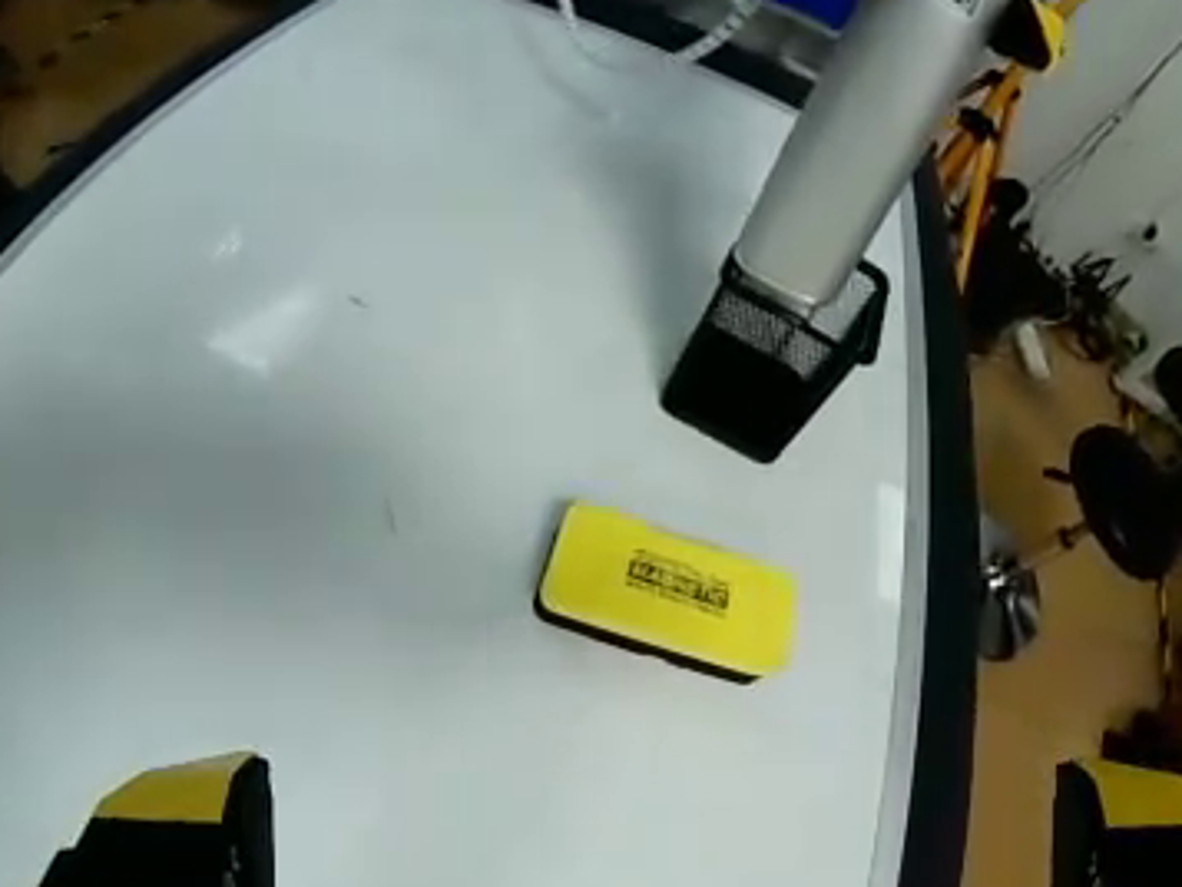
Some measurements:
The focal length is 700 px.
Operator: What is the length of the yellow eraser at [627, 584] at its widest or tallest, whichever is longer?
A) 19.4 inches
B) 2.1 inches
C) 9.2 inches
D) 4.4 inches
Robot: D) 4.4 inches
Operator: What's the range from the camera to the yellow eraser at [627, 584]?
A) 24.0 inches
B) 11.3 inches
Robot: B) 11.3 inches
